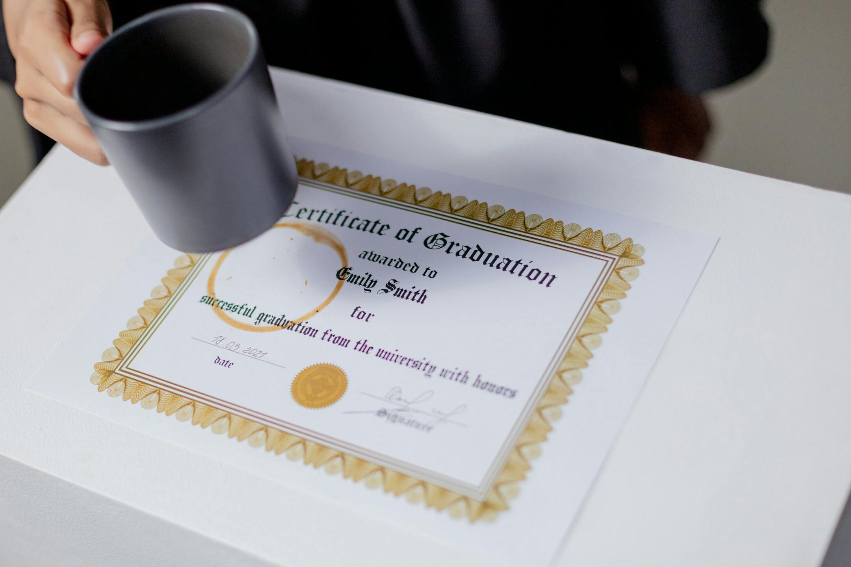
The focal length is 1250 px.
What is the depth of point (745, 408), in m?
0.561
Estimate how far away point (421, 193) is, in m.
0.660
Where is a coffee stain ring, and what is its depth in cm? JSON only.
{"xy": [305, 231], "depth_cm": 65.7}
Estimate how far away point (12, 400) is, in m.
0.620
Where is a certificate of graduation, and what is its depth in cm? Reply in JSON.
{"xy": [395, 338], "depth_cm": 60.4}
